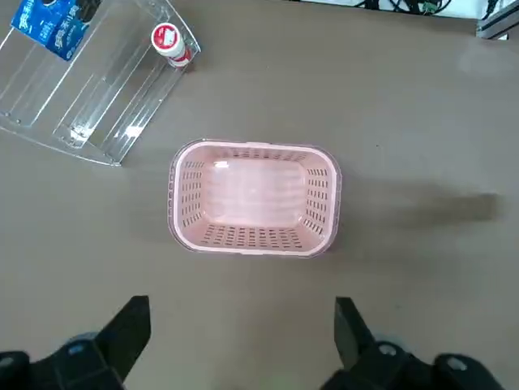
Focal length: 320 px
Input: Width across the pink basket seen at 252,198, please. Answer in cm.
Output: 19.9 centimetres
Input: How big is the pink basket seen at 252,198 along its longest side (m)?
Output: 0.302 metres
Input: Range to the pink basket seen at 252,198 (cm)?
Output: 72.2 centimetres
